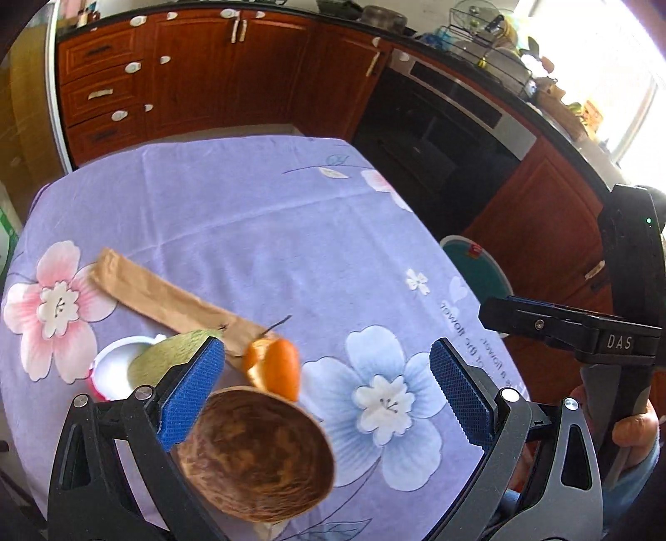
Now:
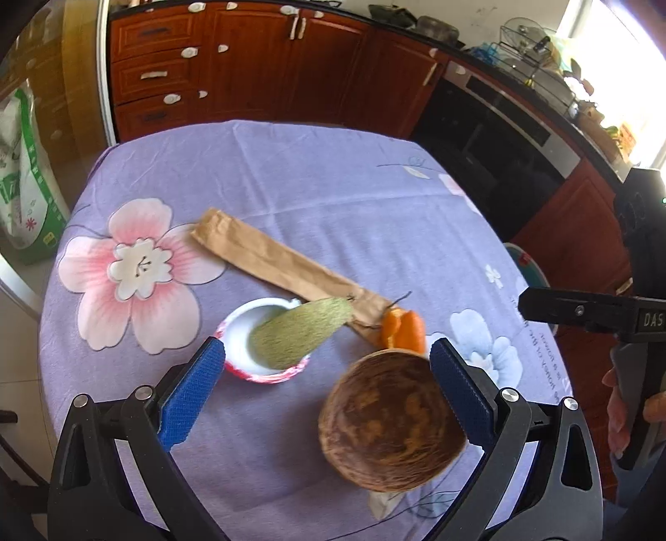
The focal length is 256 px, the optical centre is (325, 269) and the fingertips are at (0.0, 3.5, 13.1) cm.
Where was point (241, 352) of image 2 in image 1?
[118, 384]
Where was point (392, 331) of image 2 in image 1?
[253, 364]
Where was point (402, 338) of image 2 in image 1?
[269, 370]
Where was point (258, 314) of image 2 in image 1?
[131, 350]
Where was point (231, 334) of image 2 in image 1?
[105, 370]
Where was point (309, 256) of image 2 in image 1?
[186, 286]
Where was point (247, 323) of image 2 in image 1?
[122, 358]
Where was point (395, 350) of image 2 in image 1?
[241, 387]
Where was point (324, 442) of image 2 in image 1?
[185, 467]
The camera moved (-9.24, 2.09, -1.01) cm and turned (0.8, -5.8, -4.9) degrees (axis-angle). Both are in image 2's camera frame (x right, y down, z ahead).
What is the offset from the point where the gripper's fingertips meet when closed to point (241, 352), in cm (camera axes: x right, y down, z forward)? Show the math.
In image 1: (118, 384)
Lens distortion: too large to triangulate
Depth by eye ≈ 16.1 cm
Right of the camera ≈ -5.7 cm
Down from the camera ≈ 5.6 cm
Offset = (right, down, depth) - fingertips = (-5.7, 5.6, 16.1) - (0.0, 3.5, 13.1) = (-5.7, 2.1, 3.0) cm
Would closing now pinch that exact spot? no
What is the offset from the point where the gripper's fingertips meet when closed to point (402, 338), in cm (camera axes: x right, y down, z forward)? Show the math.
In image 1: (269, 370)
Lens distortion: too large to triangulate
Depth by eye ≈ 19.3 cm
Right of the camera ≈ 6.2 cm
Down from the camera ≈ 5.5 cm
Offset = (right, down, depth) - fingertips = (6.2, 5.5, 19.3) - (0.0, 3.5, 13.1) = (6.2, 2.0, 6.2) cm
Would closing now pinch that exact spot? no
